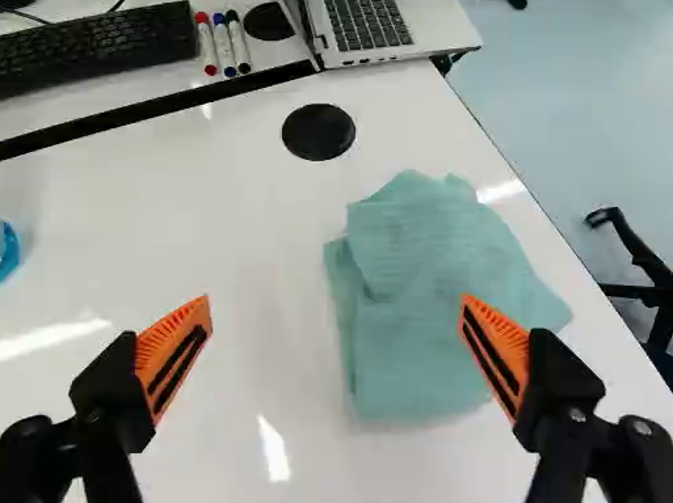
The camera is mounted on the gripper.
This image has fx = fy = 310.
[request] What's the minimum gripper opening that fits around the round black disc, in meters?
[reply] About 0.089m
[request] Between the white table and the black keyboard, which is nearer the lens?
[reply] The white table
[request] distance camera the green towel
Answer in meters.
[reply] About 0.245m
